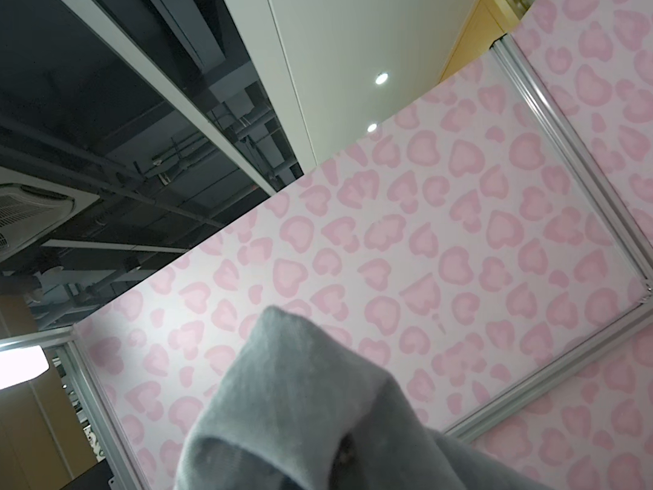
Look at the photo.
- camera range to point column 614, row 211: 772 millimetres.
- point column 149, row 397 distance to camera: 818 millimetres.
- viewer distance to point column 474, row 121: 816 millimetres.
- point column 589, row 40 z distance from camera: 640 millimetres.
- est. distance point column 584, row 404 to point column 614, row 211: 344 millimetres.
